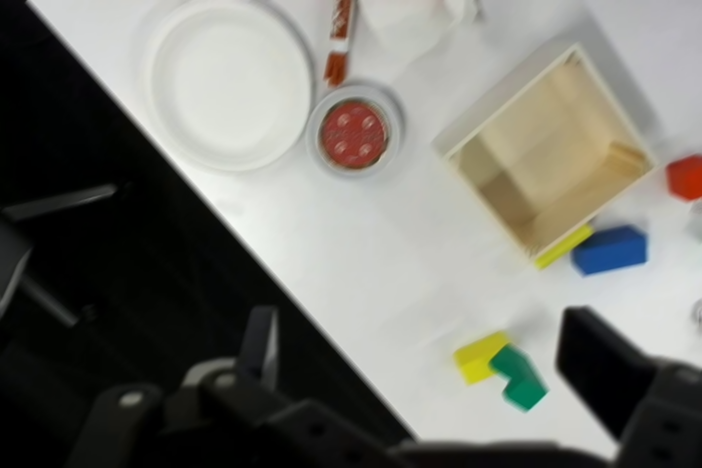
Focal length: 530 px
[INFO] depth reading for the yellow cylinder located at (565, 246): 20.2 inches.
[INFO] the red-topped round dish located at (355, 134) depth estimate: 19.4 inches.
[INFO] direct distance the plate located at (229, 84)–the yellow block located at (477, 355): 14.8 inches.
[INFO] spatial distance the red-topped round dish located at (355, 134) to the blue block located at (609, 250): 10.5 inches.
